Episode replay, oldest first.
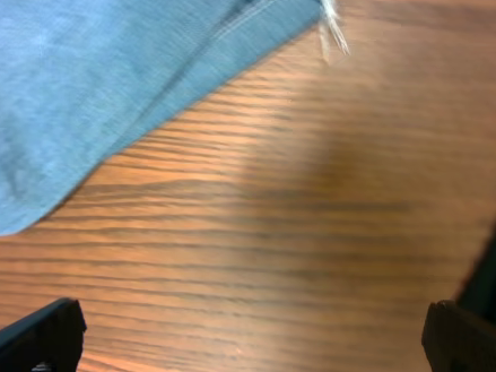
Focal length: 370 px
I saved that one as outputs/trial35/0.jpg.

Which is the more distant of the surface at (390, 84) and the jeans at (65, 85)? the jeans at (65, 85)
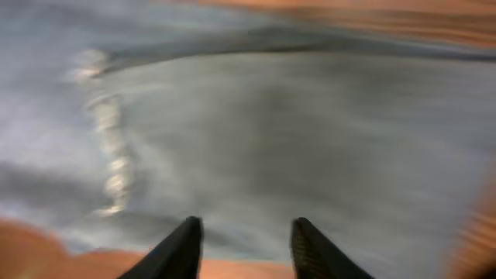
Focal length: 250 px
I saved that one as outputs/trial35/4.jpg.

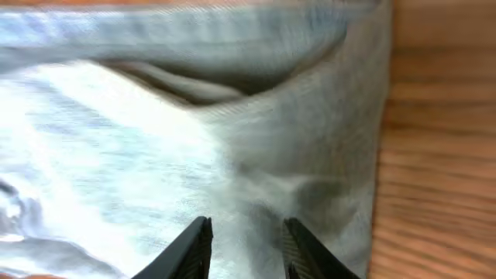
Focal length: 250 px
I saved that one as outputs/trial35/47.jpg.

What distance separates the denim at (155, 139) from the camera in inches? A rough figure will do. approx. 5 in
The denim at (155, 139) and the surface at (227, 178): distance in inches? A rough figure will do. approx. 2 in
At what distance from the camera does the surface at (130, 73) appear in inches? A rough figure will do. approx. 5 in
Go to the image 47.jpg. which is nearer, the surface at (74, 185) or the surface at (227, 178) the surface at (227, 178)
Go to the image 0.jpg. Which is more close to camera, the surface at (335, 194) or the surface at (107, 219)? the surface at (335, 194)
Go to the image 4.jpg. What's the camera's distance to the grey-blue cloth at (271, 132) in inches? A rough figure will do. approx. 7 in
